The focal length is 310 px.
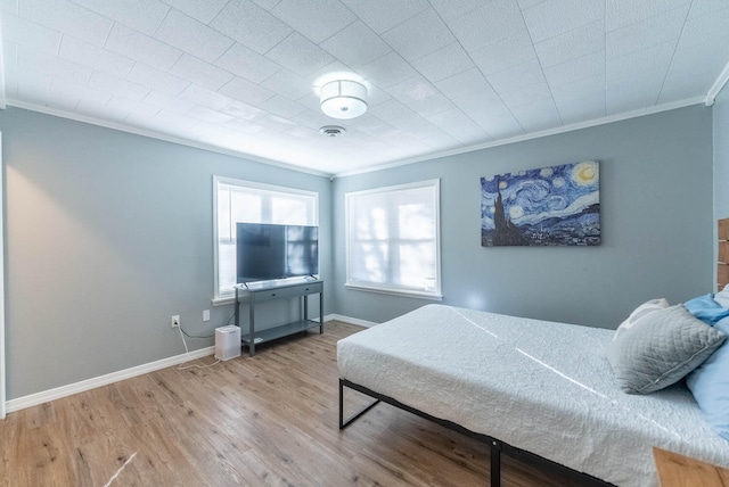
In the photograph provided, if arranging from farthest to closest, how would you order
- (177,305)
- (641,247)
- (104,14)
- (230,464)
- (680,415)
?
(177,305) > (641,247) > (230,464) > (104,14) > (680,415)

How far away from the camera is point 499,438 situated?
1491mm

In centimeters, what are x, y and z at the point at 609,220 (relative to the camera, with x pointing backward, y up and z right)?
(-282, 22, 226)

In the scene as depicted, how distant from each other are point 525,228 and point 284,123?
2.67m

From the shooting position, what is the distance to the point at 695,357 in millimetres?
1276

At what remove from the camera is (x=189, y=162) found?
3.39m

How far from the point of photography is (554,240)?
3066 millimetres

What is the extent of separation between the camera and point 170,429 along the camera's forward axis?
2123 millimetres

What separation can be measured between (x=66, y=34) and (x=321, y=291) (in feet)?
11.2

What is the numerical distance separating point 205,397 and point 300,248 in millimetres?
2109

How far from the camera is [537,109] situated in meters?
2.63

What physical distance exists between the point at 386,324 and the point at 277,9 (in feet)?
7.20

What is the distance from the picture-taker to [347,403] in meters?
2.45

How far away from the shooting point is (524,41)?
1733 mm

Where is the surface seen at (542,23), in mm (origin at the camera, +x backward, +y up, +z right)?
(-1595, 1149, 929)

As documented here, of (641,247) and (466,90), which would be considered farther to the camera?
(641,247)

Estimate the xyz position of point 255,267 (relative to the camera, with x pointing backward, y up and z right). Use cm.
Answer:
(-371, -30, -132)

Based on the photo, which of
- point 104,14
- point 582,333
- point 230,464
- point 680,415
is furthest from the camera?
point 582,333

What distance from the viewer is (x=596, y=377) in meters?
1.56

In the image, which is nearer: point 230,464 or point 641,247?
point 230,464

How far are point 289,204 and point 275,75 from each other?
2472 mm

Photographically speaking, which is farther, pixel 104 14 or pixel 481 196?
pixel 481 196

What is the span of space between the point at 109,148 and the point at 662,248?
500cm
